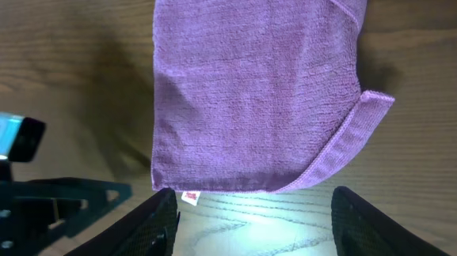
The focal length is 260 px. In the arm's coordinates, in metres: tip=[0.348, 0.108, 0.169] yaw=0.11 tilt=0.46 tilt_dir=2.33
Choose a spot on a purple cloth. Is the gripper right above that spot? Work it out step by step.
Purple cloth: at (268, 118)
Going straight down, the gripper lands at: (301, 138)
Error right in the picture ≈ -0.036 m
Error up in the picture ≈ 0.017 m
Picture right, in the arm's axes = (cos(yaw), sin(yaw)) = (cos(0.11), sin(0.11)) = (0.994, 0.110)
Picture up, in the arm's axes = (-sin(yaw), cos(yaw)) = (-0.110, 0.994)
Move = error right * picture right + error up * picture up = -0.036 * (0.994, 0.110) + 0.017 * (-0.110, 0.994) = (-0.038, 0.013) m
Target = tip + move = (0.348, 0.108) + (-0.038, 0.013) = (0.310, 0.121) m
Length of the move = sqrt((-0.038)^2 + 0.013^2) = 0.040 m
Lined up (within 0.02 m)? 0.040 >= 0.02, so no
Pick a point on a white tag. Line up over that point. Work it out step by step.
White tag: at (191, 195)
Going straight down, the gripper lands at: (301, 138)
Error right in the picture ≈ -0.133 m
Error up in the picture ≈ -0.080 m
Picture right, in the arm's axes = (cos(yaw), sin(yaw)) = (cos(0.11), sin(0.11)) = (0.994, 0.110)
Picture up, in the arm's axes = (-sin(yaw), cos(yaw)) = (-0.110, 0.994)
Move = error right * picture right + error up * picture up = -0.133 * (0.994, 0.110) + (-0.080) * (-0.110, 0.994) = (-0.123, -0.094) m
Target = tip + move = (0.348, 0.108) + (-0.123, -0.094) = (0.225, 0.014) m
Length of the move = sqrt((-0.123)^2 + (-0.094)^2) = 0.155 m
Lined up before the move (within 0.02 m)? 0.155 >= 0.02, so no
